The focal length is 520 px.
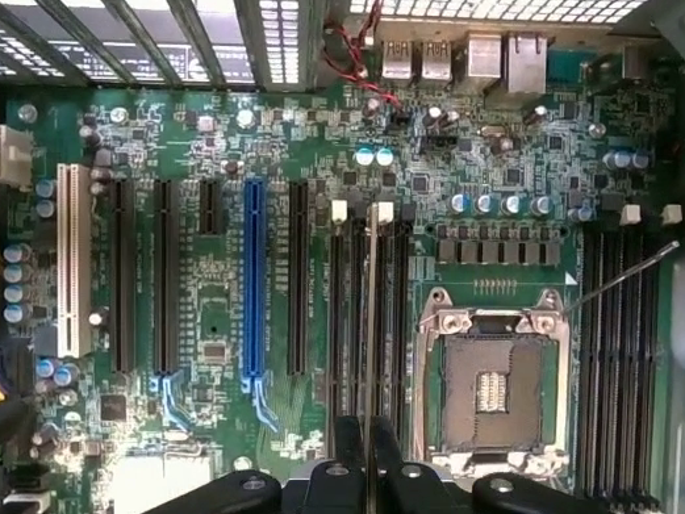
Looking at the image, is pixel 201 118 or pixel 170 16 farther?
pixel 201 118

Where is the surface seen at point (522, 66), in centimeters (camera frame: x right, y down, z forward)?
(7.7, -8.1, 22.5)

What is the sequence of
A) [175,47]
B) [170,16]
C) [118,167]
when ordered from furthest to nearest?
[118,167] → [175,47] → [170,16]

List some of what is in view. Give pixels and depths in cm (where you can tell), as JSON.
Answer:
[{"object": "thin rod", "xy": [634, 271]}, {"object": "processor socket", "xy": [491, 387], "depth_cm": 25.3}, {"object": "green motherboard", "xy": [213, 309], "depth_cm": 24.3}, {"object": "ram", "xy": [371, 334]}]

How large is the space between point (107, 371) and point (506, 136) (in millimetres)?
222

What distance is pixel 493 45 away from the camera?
0.22 m

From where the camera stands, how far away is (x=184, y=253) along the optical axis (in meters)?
0.24

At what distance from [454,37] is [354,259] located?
10.7 cm

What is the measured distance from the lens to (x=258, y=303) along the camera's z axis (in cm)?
23.7

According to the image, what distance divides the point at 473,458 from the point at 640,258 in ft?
0.42

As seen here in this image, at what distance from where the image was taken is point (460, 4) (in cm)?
20.2

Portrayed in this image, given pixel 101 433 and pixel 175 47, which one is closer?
pixel 175 47

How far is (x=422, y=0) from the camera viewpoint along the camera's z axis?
0.647ft

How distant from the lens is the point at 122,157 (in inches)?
9.37

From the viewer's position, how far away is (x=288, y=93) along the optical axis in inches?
9.68

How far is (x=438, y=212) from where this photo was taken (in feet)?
0.83

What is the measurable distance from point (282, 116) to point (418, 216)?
3.16 inches

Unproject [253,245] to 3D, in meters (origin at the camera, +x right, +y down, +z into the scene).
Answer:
(-0.041, -0.005, 0.236)
